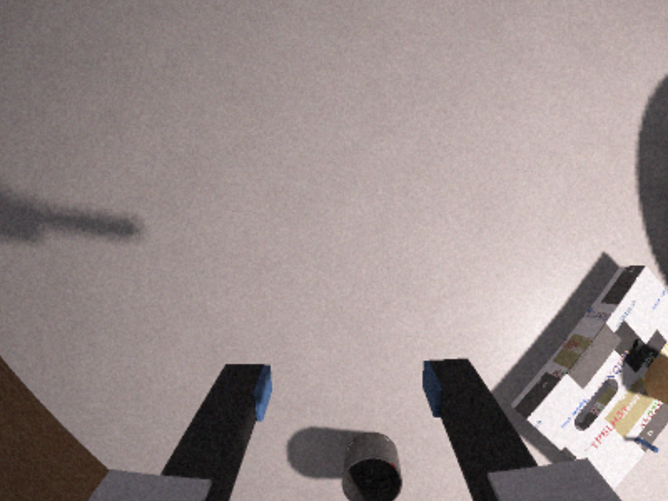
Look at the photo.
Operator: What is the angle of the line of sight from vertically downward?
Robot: 5 degrees
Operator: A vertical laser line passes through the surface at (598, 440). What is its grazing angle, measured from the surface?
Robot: 90 degrees
